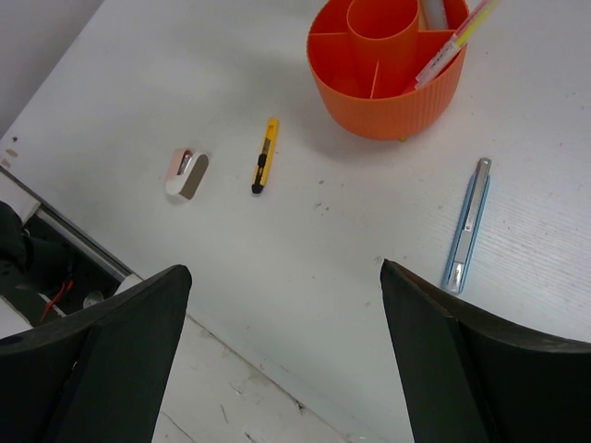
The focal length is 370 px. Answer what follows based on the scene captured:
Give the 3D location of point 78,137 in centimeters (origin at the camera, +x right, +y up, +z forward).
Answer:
(-33.0, 13.2, 54.7)

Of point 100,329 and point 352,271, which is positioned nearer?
point 100,329

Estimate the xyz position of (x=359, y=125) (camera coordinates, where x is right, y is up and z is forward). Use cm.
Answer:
(6.3, 9.9, 36.6)

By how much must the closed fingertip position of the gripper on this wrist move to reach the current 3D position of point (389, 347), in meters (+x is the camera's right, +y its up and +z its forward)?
(0.092, -0.097, 0.195)

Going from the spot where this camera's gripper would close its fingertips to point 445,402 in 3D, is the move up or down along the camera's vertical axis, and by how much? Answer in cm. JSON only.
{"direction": "down", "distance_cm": 2.3}

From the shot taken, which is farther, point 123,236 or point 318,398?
point 123,236

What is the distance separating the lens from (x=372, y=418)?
1.085 ft

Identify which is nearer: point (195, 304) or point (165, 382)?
point (165, 382)

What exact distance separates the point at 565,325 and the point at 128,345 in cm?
35.4

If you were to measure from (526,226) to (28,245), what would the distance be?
1.722 feet

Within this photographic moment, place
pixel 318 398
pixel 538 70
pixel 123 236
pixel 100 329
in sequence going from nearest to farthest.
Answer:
pixel 100 329 < pixel 318 398 < pixel 538 70 < pixel 123 236

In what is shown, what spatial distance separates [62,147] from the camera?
550 mm

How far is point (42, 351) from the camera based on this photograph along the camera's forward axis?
66 millimetres

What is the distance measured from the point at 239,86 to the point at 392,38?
0.796 ft

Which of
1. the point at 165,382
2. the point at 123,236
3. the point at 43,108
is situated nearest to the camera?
the point at 165,382

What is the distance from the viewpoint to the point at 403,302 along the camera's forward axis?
4.66 inches

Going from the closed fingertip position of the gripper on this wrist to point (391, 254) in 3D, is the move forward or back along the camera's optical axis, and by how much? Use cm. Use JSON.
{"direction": "forward", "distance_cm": 22.0}

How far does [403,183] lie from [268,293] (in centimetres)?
18.6

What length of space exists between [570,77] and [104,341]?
0.467 metres

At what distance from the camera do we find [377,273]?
1.205 ft

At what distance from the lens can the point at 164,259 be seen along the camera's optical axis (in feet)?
1.446

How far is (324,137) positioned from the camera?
16.88 inches

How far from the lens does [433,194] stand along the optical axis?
374 millimetres

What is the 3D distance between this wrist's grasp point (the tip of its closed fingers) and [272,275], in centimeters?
25.2

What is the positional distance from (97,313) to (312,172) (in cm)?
34.4

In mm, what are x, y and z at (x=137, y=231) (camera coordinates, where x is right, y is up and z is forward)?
(-205, -9, 465)

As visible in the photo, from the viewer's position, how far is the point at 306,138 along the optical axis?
17.12 inches
